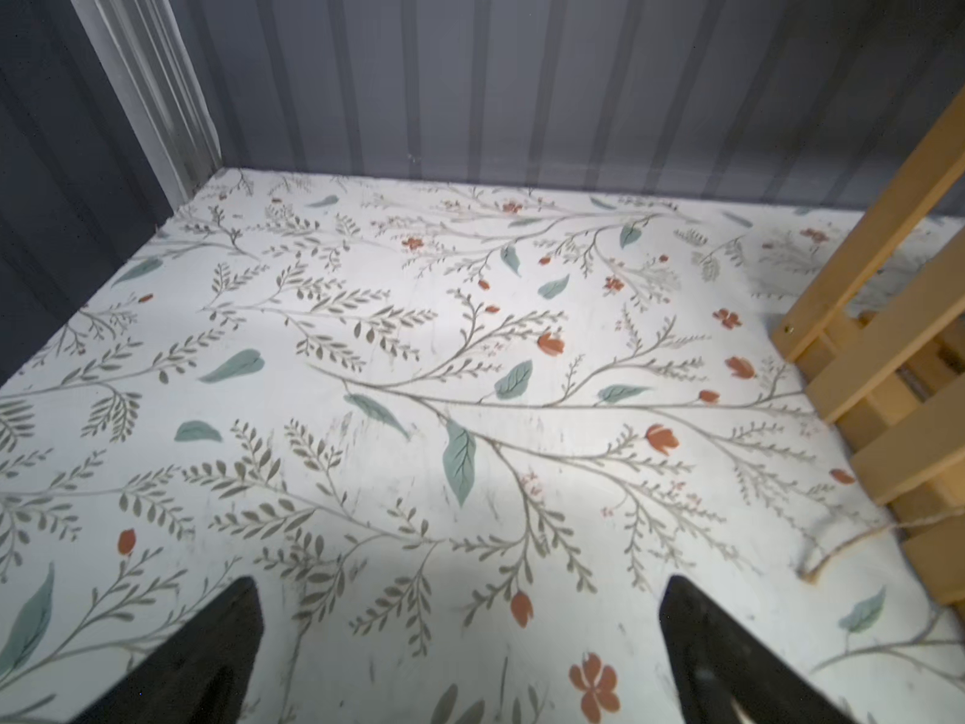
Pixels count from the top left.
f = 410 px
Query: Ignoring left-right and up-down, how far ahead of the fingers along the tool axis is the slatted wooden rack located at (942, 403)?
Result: 68 millimeters in the pointing direction.
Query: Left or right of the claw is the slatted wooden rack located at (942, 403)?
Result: Pretty sure it's right.
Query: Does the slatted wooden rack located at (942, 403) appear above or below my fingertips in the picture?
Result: The slatted wooden rack located at (942, 403) appears above the fingertips in the picture.
